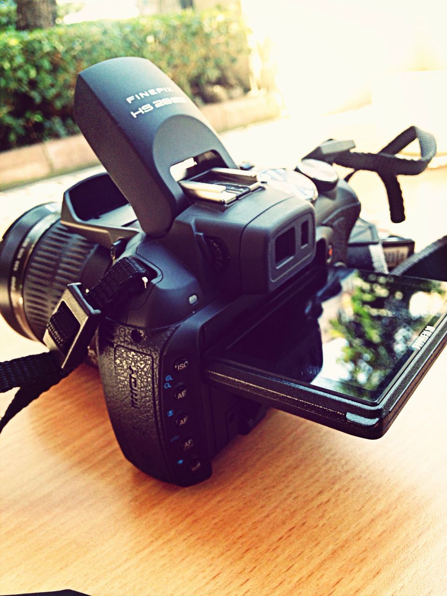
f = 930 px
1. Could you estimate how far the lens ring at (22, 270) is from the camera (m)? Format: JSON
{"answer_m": 0.349}
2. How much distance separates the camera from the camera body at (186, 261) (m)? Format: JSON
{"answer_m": 0.294}
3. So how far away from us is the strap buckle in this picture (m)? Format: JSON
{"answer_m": 0.290}
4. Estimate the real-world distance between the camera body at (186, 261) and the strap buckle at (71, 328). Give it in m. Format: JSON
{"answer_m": 0.042}
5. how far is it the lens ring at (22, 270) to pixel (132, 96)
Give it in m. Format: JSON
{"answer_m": 0.088}
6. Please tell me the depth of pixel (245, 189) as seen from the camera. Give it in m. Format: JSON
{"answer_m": 0.299}
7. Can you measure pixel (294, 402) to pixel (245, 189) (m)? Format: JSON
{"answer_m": 0.072}
